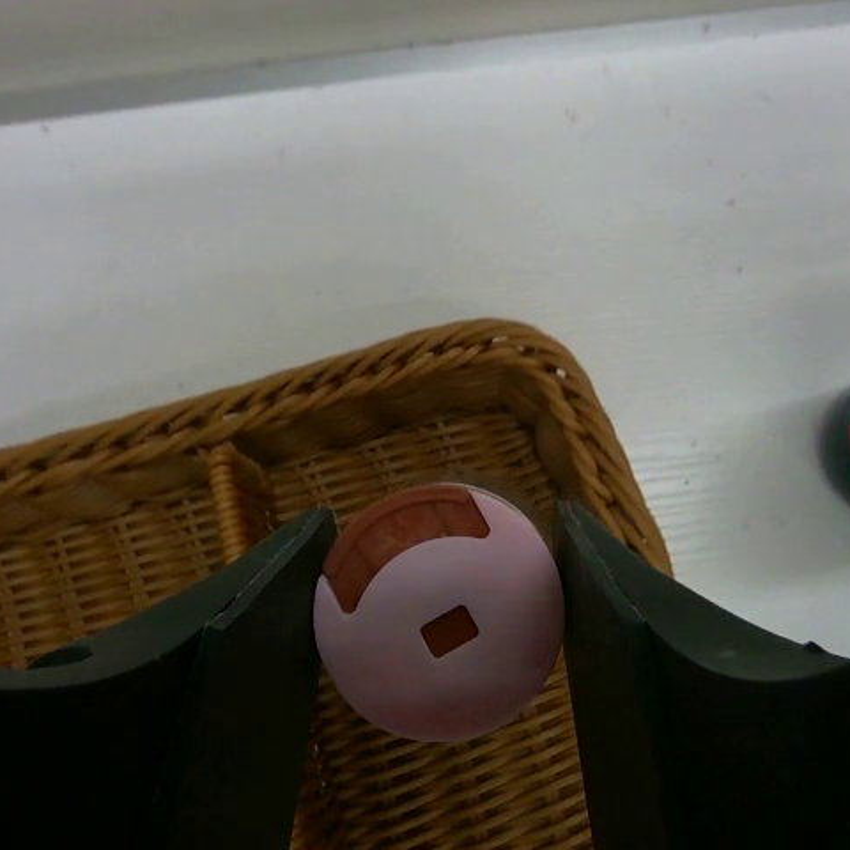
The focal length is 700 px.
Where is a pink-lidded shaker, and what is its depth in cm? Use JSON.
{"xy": [429, 664], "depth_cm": 11.6}
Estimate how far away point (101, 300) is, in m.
0.306
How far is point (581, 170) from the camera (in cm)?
31.2
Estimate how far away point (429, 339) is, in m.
0.230
